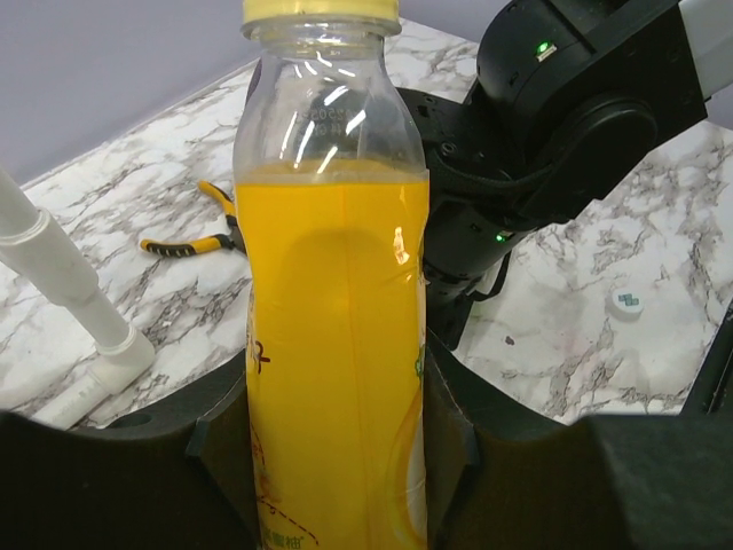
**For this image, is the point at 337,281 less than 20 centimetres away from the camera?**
Yes.

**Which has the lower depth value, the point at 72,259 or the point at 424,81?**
The point at 72,259.

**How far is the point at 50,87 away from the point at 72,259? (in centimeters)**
39.1 centimetres.

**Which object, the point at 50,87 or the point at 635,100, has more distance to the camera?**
The point at 50,87.

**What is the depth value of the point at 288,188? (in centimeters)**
7.9 centimetres.

